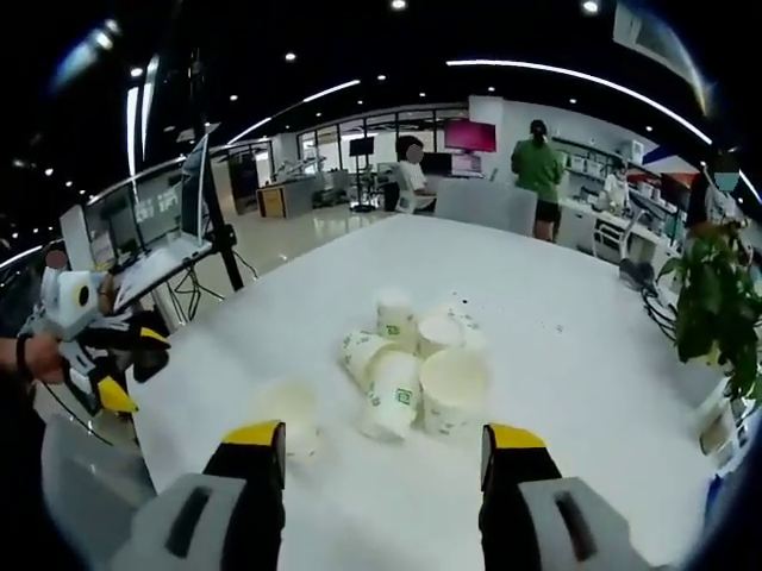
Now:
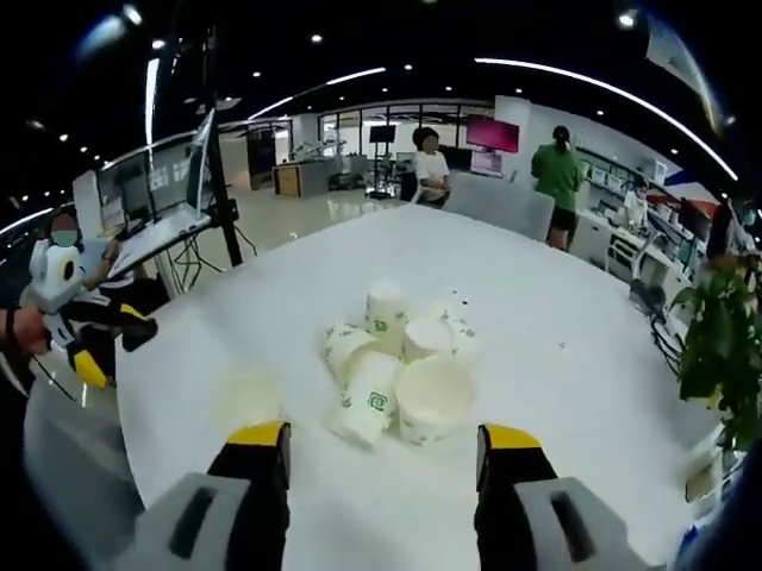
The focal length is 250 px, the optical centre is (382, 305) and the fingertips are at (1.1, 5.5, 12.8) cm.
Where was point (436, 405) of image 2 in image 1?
[457, 392]
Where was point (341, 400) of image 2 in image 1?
[370, 399]
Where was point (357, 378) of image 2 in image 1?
[381, 379]
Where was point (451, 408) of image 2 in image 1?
[469, 394]
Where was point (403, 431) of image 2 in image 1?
[428, 421]
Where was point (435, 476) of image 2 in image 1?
[463, 460]
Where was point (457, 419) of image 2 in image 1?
[478, 400]
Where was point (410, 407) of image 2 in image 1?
[437, 396]
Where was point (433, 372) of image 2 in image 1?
[451, 363]
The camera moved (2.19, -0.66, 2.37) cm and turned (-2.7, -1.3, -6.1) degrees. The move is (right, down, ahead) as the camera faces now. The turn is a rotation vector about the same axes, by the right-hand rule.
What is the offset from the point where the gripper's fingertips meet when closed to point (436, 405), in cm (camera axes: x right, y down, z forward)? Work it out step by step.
In image 1: (457, 392)
Lens distortion: too large to triangulate
Depth by eye ≈ 19.4 cm
Right of the camera ≈ 4.5 cm
Down from the camera ≈ 8.3 cm
From the fingertips = (right, down, depth) − fingertips = (4.5, 8.3, 19.4) − (1.1, 5.5, 12.8) = (3.4, 2.8, 6.6) cm
If I closed now, would that point be between the fingertips? no
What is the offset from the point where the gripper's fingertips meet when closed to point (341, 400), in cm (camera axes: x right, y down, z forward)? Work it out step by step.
In image 1: (370, 399)
Lens distortion: small
With the camera's turn undone = (370, 399) rotated by (2.7, 1.3, 6.1) degrees = (367, 384)
Shift in x = 367 − 341 = 26 px
Pixels from centre = 367 − 382 = -15 px
Depth = (focal length × move right − pixels from centre × move ahead) ÷ shift = (250 × 2.19 − (-15) × 2.37) ÷ 26 = (547.5 − (-35.55)) ÷ 26 = 583.05 ÷ 26 = 22.4 cm
Right of the camera ≈ -4.0 cm
Down from the camera ≈ 9.1 cm
From the fingertips = (right, down, depth) − fingertips = (-4.0, 9.1, 22.4) − (1.1, 5.5, 12.8) = (-5.1, 3.6, 9.6) cm
If I closed now, would that point be between the fingertips? no
